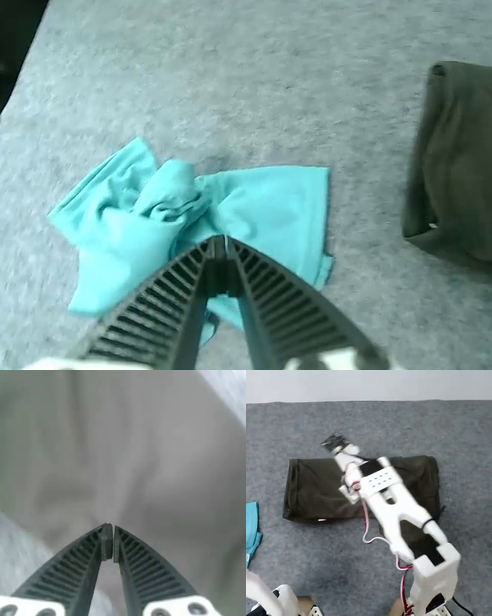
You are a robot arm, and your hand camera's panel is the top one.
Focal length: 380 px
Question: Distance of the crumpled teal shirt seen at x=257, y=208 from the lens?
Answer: 32.6 centimeters.

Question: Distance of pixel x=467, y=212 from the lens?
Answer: 29.3 centimeters.

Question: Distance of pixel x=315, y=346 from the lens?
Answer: 8.2 centimeters.

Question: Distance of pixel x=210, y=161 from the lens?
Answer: 35.8 centimeters.

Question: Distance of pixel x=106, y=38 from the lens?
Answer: 42.5 centimeters.

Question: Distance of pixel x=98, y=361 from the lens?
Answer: 7.9 centimeters.

